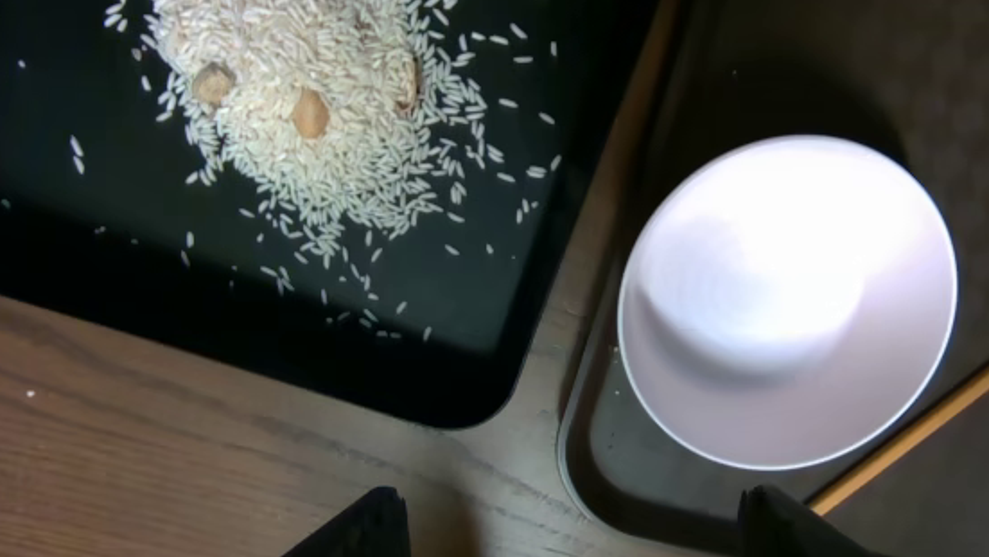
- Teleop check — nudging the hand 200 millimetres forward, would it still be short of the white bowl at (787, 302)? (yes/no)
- no
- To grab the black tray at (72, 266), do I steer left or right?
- left
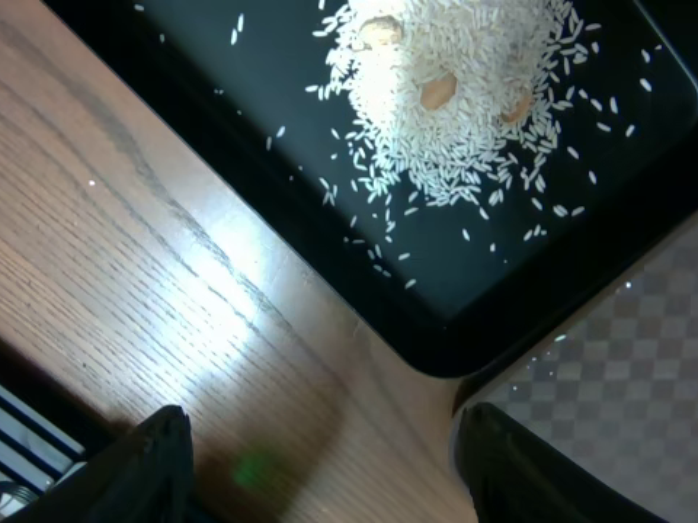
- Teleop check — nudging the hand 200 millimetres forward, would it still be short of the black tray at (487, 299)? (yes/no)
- no
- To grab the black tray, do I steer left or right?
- right
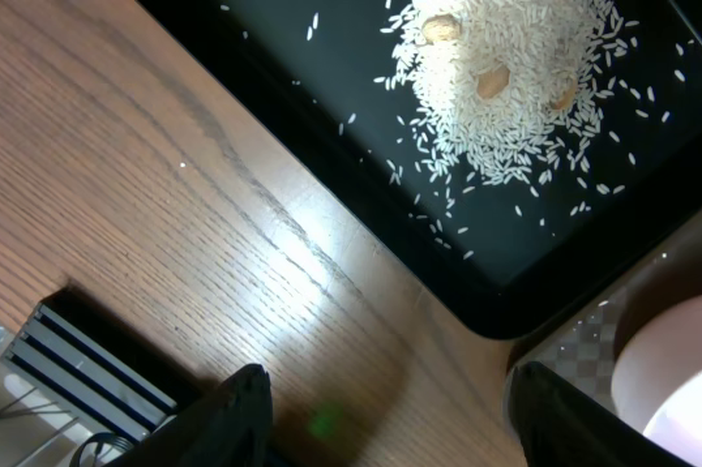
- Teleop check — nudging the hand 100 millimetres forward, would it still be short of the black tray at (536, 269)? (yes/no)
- yes
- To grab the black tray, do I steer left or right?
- right
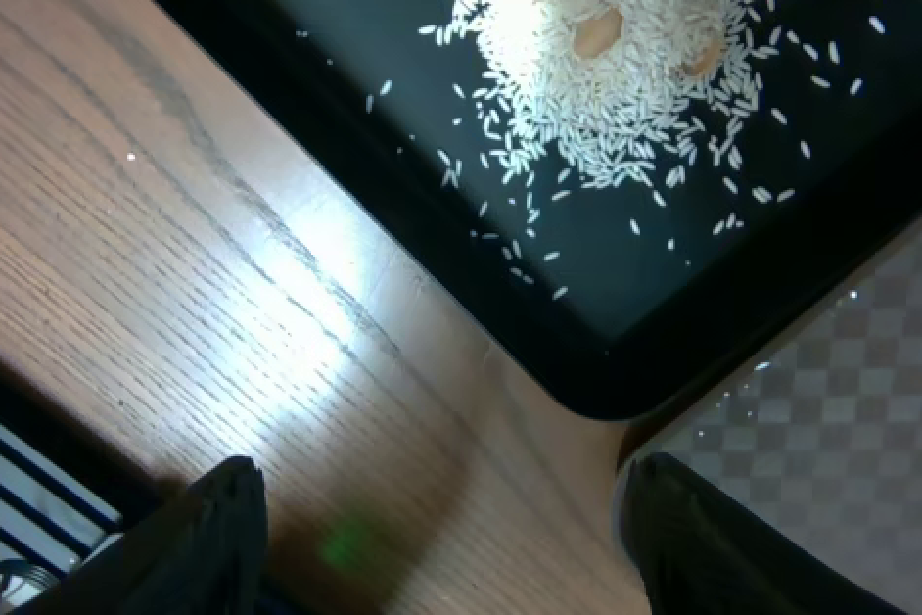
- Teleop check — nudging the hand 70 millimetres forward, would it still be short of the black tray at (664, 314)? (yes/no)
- yes
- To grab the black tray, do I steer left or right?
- right
